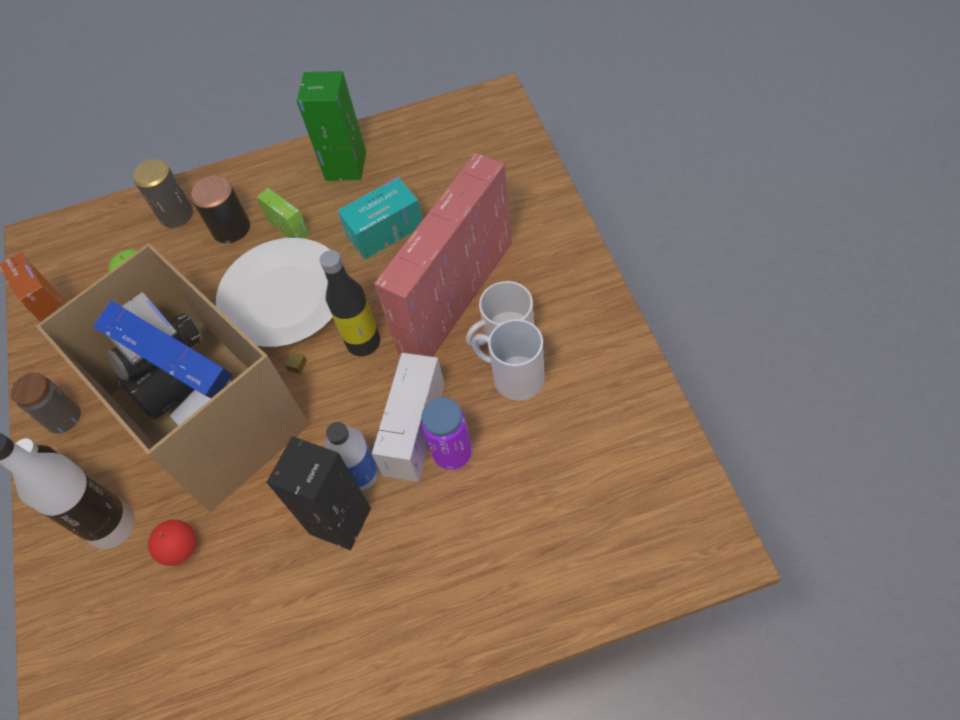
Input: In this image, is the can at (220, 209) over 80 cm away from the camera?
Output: yep
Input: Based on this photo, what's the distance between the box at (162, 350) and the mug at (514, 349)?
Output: 53 cm
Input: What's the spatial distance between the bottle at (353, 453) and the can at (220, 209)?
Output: 56 cm
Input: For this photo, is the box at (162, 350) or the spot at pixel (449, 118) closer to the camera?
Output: the box at (162, 350)
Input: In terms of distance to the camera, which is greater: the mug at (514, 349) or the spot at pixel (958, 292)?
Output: the spot at pixel (958, 292)
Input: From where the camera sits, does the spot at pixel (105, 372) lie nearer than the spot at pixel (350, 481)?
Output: nope
